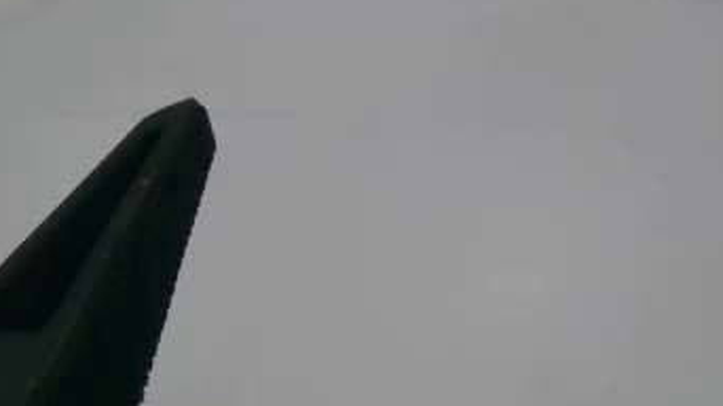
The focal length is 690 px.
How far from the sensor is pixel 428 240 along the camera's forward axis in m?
0.286

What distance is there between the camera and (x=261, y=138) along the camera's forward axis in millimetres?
327

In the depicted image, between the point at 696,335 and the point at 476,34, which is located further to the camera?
the point at 476,34

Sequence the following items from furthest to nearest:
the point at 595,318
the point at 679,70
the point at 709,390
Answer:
the point at 679,70, the point at 595,318, the point at 709,390

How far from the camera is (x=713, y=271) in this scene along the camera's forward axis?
0.895ft

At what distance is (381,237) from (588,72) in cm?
16.0

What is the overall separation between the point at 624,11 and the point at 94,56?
30.4 cm

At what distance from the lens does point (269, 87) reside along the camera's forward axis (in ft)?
1.155

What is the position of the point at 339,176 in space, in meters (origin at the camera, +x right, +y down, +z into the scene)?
(-0.009, -0.012, 0.311)

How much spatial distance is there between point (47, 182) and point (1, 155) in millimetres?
31

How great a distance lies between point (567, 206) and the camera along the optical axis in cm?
29.7

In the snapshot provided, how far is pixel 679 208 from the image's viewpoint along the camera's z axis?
0.969 ft

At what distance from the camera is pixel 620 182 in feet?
1.003

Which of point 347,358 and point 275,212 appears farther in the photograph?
point 275,212

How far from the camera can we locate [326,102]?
0.344 m

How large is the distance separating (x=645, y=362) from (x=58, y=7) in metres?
0.359

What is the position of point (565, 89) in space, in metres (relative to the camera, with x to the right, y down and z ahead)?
(0.108, -0.059, 0.350)

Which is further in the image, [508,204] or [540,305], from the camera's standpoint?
[508,204]

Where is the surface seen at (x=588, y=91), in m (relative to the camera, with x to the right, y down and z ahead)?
(0.120, -0.058, 0.349)

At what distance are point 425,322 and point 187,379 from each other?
0.284 feet

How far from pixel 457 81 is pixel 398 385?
0.173m

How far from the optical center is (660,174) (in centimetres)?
30.9

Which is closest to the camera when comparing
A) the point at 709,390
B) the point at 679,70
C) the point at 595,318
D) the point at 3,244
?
the point at 709,390
